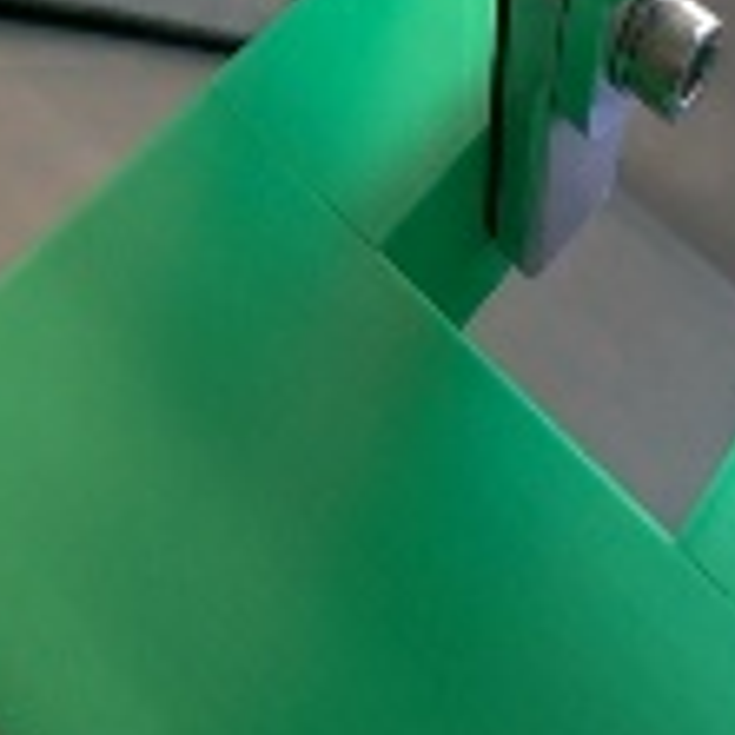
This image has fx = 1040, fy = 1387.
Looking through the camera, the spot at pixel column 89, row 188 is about 10.1 inches away.
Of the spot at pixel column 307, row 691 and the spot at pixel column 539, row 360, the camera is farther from the spot at pixel column 539, row 360.
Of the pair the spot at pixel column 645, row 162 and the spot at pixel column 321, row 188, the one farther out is the spot at pixel column 645, row 162.
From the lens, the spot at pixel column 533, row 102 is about 4.6 inches away.
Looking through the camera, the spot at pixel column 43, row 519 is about 4.0 inches away.
